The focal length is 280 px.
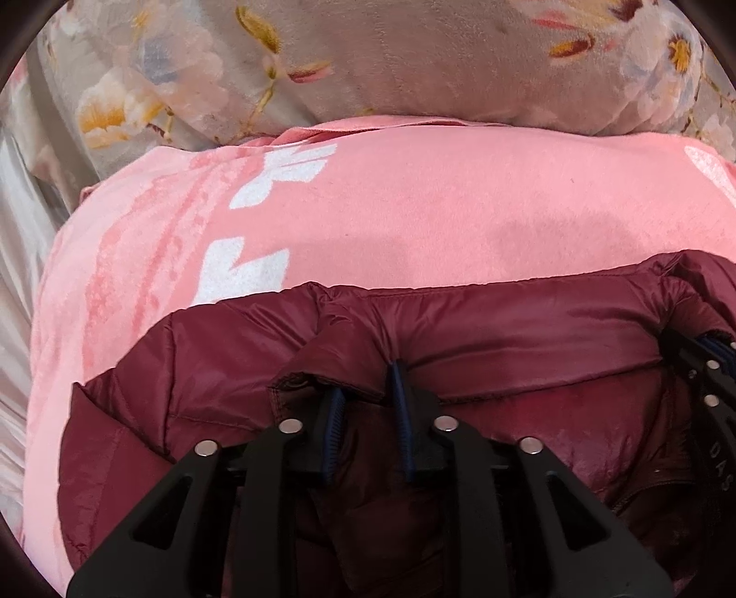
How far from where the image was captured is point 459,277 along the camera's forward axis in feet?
0.456

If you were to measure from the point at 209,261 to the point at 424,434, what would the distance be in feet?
0.657

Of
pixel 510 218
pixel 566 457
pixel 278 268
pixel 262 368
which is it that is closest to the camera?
pixel 566 457

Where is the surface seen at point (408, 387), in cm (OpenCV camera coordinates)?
(1.4, 3.2, 9.7)

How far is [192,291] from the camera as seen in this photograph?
18.5 centimetres

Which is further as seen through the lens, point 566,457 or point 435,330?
point 435,330

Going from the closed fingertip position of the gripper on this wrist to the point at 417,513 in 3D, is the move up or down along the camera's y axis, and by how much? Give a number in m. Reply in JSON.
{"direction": "down", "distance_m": 0.038}

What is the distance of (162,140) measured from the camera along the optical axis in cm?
27.7

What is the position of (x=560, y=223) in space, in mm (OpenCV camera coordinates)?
(117, -46, 138)

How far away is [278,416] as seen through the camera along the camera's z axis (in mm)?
99

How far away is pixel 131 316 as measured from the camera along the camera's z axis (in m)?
0.180

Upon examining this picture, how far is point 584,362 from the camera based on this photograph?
8.8 cm

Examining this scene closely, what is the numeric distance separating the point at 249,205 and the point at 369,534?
24.4 cm

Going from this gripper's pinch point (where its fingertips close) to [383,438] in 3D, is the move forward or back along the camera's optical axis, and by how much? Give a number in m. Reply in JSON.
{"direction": "back", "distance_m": 0.036}

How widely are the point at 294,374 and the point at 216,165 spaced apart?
0.286m

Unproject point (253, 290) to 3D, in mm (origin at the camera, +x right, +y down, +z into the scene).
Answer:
(-73, -6, 171)

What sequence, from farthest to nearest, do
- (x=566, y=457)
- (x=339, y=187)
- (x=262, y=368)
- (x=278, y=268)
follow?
(x=339, y=187) → (x=278, y=268) → (x=262, y=368) → (x=566, y=457)

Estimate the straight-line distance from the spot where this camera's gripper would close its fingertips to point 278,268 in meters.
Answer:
0.091

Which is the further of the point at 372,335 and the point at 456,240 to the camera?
the point at 456,240

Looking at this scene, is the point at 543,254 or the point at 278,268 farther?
the point at 278,268

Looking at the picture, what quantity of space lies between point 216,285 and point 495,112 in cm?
31.8

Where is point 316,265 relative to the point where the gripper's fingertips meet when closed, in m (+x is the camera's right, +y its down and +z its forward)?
(-0.031, -0.055, 0.038)

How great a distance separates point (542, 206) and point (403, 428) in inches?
6.16

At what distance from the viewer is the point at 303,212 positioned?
19.8cm

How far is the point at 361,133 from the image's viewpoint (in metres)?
0.260

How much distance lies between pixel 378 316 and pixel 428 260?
0.155 ft

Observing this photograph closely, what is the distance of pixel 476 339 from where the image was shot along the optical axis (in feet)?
0.357
